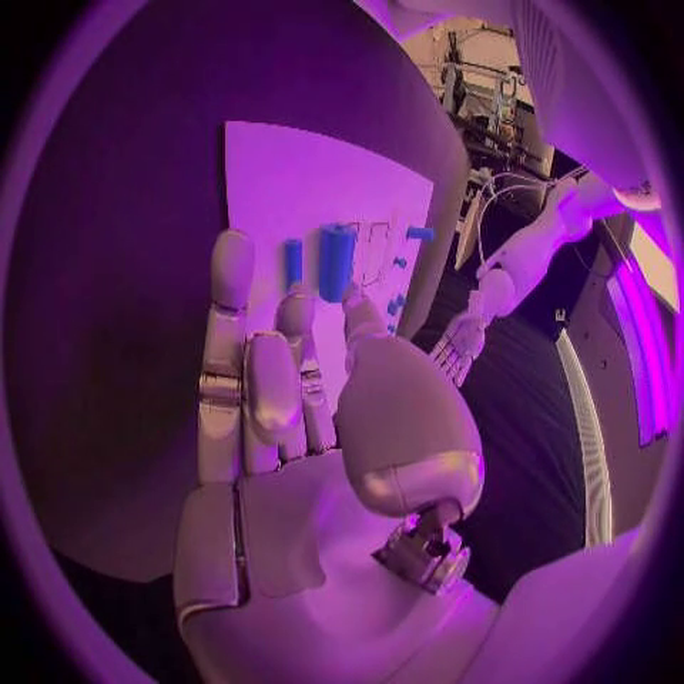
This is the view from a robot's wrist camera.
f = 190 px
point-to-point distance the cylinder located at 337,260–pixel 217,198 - 107 millimetres
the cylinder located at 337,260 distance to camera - 168 millimetres
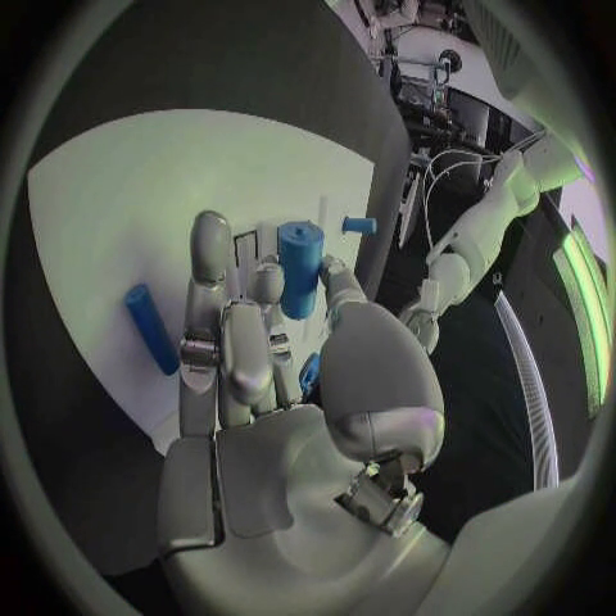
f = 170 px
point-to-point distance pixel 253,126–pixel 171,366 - 143 millimetres
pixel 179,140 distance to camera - 62 millimetres
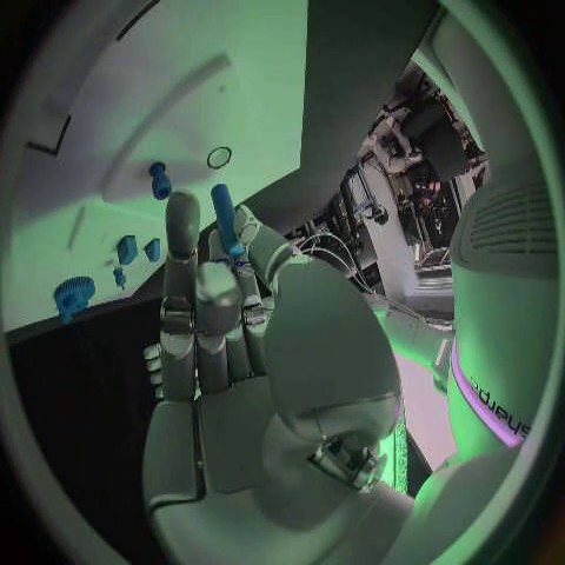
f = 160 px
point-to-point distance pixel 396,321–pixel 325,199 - 361 millimetres
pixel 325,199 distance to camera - 445 millimetres
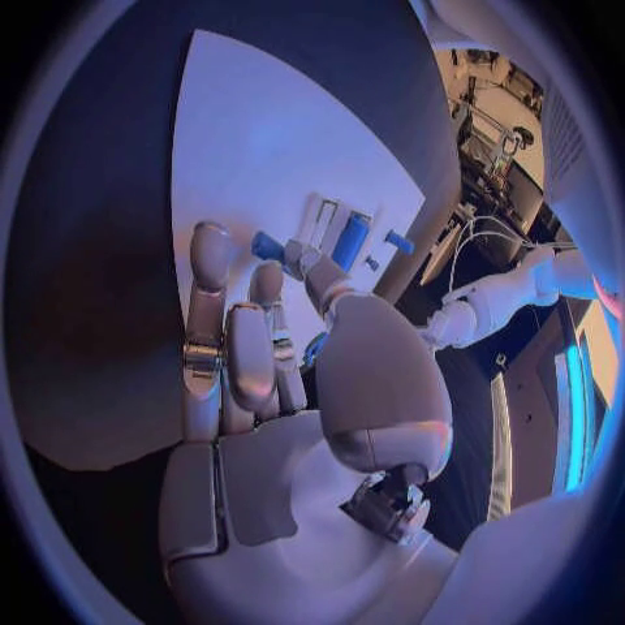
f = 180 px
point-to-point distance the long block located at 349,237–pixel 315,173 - 62 millimetres
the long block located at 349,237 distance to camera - 169 millimetres
